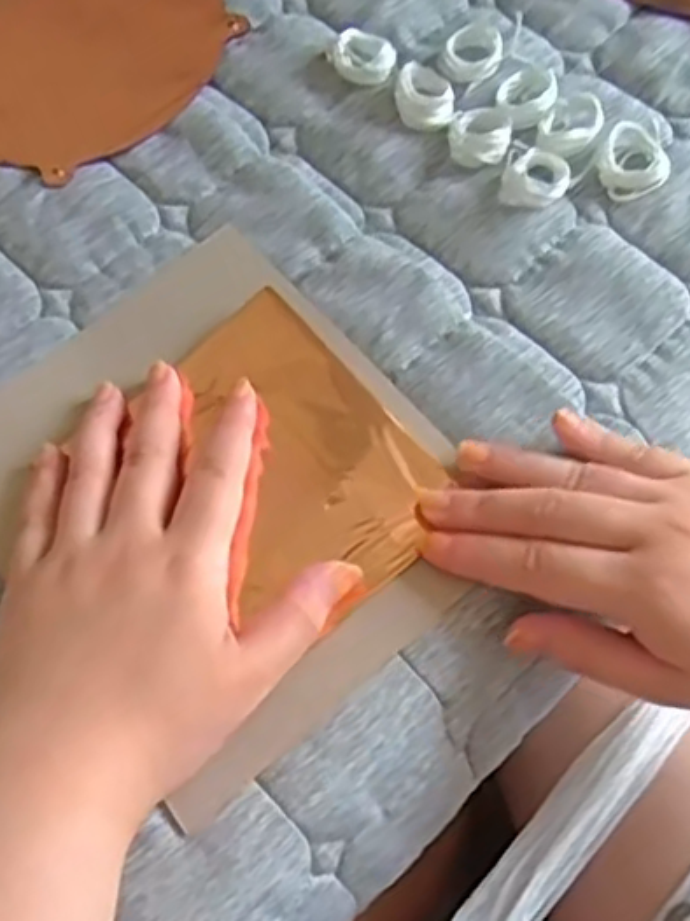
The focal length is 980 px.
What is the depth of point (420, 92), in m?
0.450
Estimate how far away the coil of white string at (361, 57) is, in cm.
46.8
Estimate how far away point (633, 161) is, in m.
0.428
